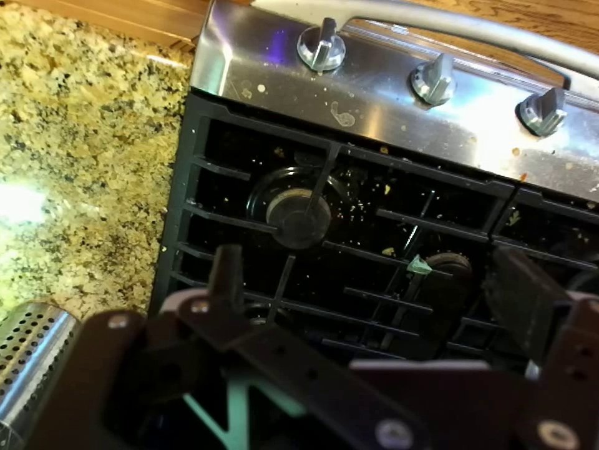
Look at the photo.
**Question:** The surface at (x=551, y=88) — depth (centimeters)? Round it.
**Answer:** 50 centimeters

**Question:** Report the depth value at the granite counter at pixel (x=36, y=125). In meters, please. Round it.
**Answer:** 0.52 meters

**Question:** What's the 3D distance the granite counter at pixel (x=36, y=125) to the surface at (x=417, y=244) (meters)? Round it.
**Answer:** 0.47 meters

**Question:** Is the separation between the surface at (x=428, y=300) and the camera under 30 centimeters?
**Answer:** nope

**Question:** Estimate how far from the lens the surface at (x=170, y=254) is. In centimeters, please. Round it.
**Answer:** 58 centimeters

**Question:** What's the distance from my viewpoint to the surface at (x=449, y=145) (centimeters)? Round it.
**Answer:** 51 centimeters

